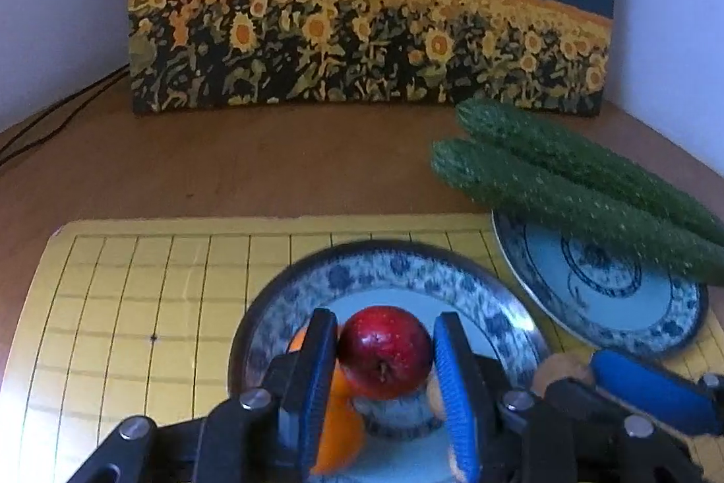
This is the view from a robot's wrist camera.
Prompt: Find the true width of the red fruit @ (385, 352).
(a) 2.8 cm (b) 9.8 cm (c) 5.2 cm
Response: (a) 2.8 cm

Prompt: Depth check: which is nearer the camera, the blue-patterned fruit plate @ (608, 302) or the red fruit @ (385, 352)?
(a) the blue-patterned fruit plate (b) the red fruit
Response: (b) the red fruit

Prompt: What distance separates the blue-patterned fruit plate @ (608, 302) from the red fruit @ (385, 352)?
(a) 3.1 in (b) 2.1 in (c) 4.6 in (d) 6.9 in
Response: (d) 6.9 in

